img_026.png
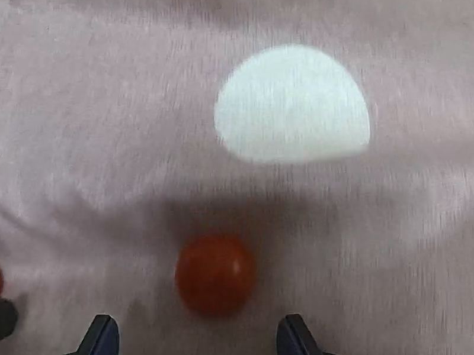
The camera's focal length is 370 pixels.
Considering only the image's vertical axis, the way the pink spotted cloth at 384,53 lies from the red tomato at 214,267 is up.
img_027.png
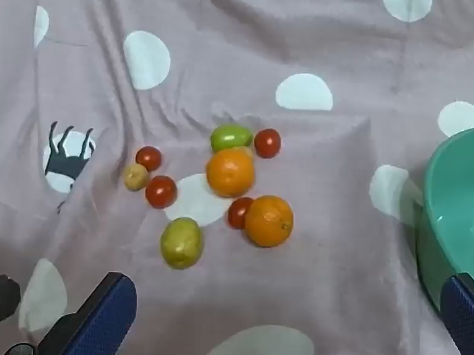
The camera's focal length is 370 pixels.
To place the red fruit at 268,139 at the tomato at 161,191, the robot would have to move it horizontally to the left in the image.
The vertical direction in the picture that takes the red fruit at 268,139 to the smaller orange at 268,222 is down.
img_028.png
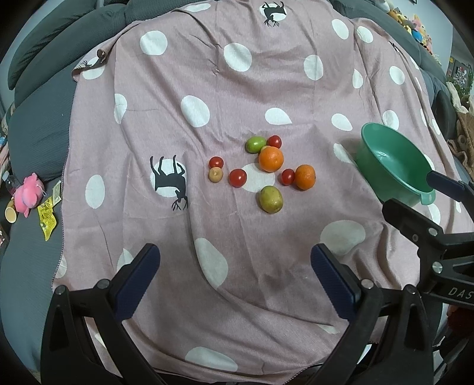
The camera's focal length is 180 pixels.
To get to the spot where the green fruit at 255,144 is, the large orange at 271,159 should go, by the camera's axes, 2.2 centimeters left, 3.8 centimeters up and 4.3 centimeters forward.
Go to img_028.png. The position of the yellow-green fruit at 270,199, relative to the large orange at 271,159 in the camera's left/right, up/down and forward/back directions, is 1.1 centimeters left, 6.7 centimeters down and 4.5 centimeters back.
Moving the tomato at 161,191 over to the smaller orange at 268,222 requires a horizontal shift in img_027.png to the right.
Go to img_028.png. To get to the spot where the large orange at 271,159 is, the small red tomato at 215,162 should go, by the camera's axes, 9.8 centimeters right, 0.2 centimeters up and 2.4 centimeters back.
